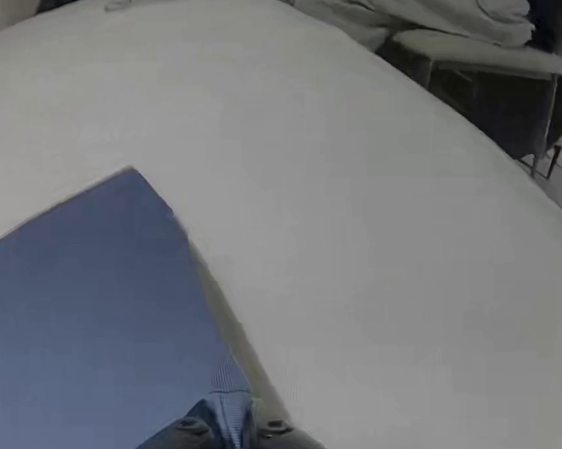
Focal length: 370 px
Weighing the surface at (411, 432) against the surface at (444, 359) for camera distance, the nearer is the surface at (411, 432).
The z-distance from the camera to the surface at (204, 330) is 15.1 centimeters.
The surface at (508, 387) and the surface at (444, 359) sit about 3.8 centimeters from each other.
The surface at (508, 387) sits 15.0 centimeters from the camera.
From the viewpoint of this photo, the surface at (439, 51) is 67.2 centimeters away.
